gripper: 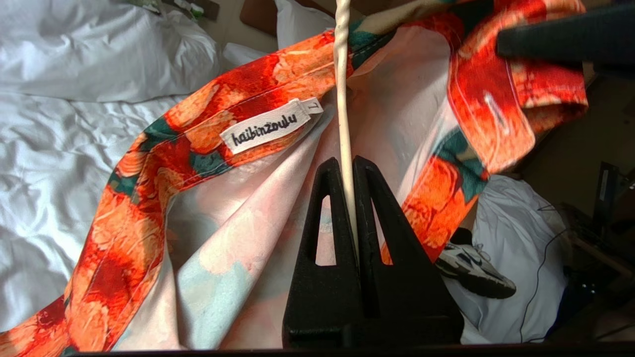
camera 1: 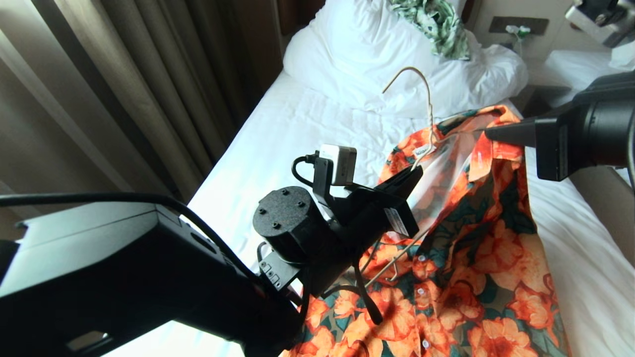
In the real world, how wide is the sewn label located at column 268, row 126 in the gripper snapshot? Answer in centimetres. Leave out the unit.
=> 1.5
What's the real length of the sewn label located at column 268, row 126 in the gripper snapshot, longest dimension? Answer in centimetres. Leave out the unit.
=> 5.5
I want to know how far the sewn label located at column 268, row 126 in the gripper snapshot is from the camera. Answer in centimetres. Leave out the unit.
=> 16.7
